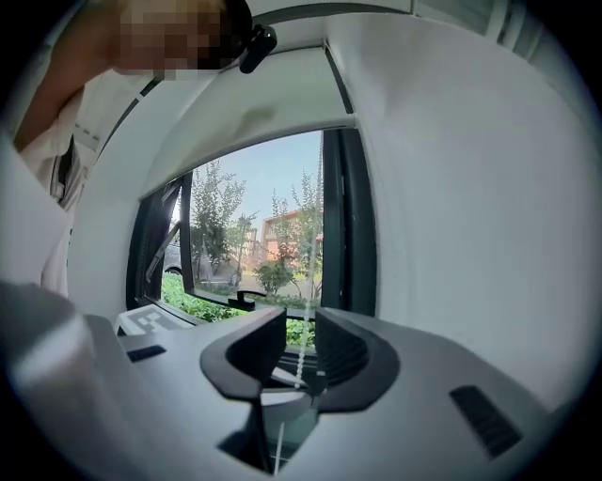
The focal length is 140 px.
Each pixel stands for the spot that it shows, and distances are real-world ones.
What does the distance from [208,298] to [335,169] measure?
0.679m

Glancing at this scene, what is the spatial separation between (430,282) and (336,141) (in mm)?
350

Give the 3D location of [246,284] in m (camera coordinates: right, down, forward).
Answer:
(-0.211, 0.182, 0.515)

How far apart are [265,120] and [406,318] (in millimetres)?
285

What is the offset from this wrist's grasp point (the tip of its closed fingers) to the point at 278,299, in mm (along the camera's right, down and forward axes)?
(-75, 173, 383)

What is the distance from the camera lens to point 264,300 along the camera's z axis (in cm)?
49.8

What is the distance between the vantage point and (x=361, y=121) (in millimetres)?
229

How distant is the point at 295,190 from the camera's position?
0.480 meters

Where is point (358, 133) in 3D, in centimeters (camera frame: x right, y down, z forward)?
(12.5, -22.6, 25.7)

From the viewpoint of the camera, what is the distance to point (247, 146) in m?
0.168

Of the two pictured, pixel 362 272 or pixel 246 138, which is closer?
pixel 246 138

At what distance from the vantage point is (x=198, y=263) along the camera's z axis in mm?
568

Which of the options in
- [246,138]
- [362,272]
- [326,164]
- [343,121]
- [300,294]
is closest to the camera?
[343,121]

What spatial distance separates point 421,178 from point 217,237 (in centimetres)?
63.8

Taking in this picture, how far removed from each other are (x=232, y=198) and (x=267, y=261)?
28.9 cm

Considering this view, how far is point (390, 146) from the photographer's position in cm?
13.5

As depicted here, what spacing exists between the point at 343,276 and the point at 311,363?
0.586 feet

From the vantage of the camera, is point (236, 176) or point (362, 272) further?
point (236, 176)

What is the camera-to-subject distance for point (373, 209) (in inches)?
8.48

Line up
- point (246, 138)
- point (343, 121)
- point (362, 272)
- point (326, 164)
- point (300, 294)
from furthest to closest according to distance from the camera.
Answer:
point (300, 294) > point (326, 164) > point (362, 272) > point (246, 138) > point (343, 121)

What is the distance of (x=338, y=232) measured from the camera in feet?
0.841

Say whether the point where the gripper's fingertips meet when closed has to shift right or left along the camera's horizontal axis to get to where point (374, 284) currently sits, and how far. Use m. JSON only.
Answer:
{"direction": "right", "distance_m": 0.117}

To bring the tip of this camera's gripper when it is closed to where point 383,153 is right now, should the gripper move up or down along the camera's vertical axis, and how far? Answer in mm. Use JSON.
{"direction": "up", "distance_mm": 166}

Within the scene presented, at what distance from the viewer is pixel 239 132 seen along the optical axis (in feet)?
0.555

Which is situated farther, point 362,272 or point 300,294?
point 300,294

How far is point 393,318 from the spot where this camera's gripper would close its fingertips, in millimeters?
119

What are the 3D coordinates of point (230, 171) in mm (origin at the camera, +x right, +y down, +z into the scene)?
(-296, -277, 531)
